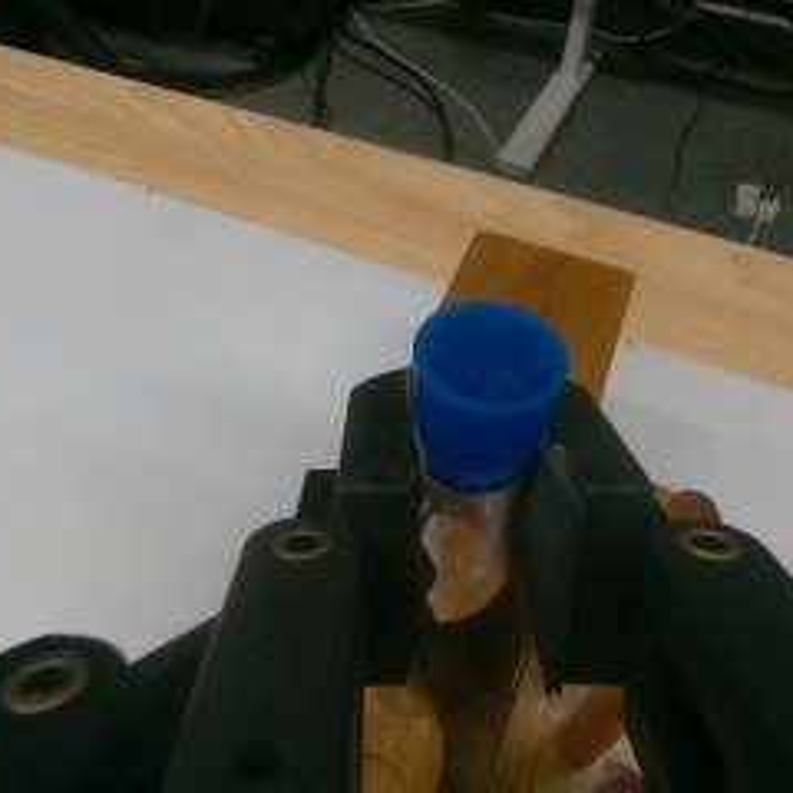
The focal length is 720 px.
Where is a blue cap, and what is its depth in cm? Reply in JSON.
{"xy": [487, 348], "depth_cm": 8.3}
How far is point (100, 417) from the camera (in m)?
0.228
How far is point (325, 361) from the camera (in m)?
0.244
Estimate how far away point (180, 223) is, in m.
0.286
